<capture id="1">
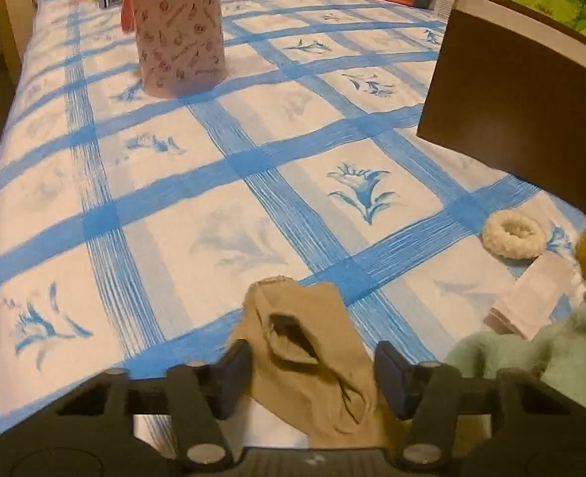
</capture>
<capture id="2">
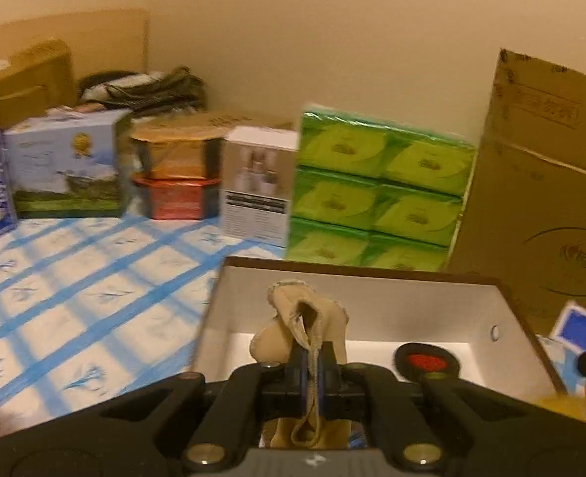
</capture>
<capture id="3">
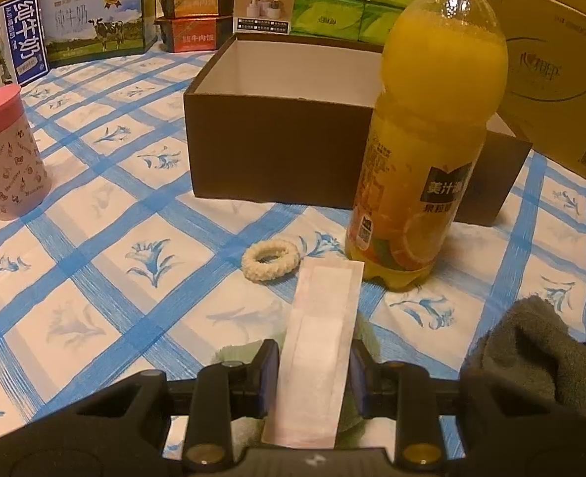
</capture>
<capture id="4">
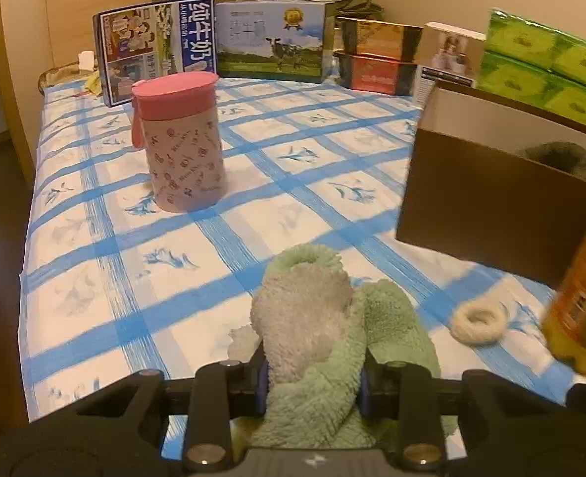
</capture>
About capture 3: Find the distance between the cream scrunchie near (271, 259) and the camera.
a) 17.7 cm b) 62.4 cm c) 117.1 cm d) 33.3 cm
d) 33.3 cm
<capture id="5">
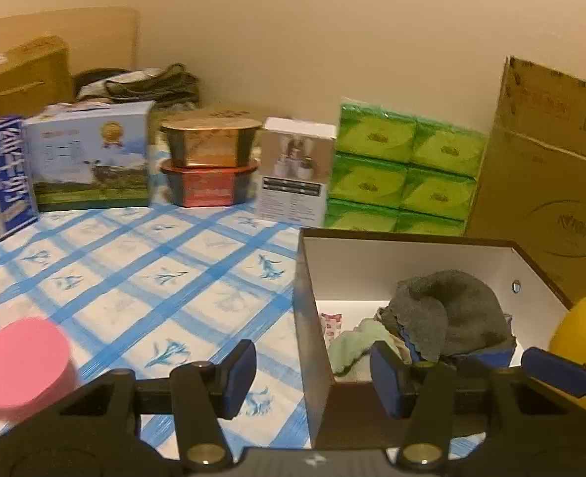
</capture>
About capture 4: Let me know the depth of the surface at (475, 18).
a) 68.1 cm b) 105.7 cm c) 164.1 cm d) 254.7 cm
b) 105.7 cm
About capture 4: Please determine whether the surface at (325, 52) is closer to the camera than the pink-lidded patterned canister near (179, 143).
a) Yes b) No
b) No
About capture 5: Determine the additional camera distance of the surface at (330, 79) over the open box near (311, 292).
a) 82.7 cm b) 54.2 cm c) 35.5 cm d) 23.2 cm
a) 82.7 cm
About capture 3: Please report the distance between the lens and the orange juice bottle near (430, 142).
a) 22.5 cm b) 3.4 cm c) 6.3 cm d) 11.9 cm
a) 22.5 cm
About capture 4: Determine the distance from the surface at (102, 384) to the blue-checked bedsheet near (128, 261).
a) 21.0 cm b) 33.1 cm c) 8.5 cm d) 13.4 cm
d) 13.4 cm
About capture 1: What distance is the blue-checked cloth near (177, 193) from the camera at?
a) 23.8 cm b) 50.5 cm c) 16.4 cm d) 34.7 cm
a) 23.8 cm
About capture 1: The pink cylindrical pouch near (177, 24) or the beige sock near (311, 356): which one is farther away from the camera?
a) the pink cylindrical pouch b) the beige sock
a) the pink cylindrical pouch
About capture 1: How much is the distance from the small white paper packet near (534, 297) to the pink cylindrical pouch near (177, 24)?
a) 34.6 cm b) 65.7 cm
a) 34.6 cm
